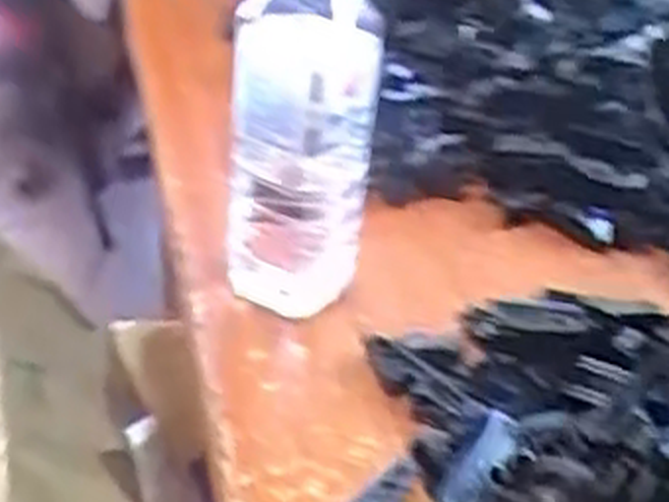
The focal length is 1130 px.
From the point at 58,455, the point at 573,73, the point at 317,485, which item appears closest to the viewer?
the point at 317,485

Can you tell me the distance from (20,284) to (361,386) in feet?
2.88

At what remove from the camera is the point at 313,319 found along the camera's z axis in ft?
2.01

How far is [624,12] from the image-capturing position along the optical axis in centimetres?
82.7

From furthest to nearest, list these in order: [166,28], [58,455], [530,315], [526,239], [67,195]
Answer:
[67,195] → [58,455] → [166,28] → [526,239] → [530,315]

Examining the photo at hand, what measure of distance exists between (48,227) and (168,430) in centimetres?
85.6

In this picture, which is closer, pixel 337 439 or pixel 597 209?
pixel 337 439

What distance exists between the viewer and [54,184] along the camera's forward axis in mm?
1725

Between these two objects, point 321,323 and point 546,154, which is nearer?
point 321,323

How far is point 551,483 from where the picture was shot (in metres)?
0.46

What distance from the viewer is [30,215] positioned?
1797 mm

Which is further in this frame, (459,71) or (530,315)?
(459,71)

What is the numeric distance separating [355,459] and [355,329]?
0.10 meters

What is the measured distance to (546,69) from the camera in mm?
799

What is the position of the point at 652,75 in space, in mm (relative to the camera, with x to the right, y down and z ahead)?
(220, -121, 794)

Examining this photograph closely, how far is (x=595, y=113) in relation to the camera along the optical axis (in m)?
0.73

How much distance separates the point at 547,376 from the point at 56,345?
2.800 ft

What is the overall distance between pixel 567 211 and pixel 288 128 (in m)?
0.25

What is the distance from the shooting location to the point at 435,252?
0.71 meters

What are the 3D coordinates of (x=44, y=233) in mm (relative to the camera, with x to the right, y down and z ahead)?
(-457, -28, 1775)

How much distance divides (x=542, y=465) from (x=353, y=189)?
205mm

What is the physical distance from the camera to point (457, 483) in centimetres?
47.1

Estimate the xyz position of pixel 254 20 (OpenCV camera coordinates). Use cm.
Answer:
(-4.0, -11.6, 57.4)
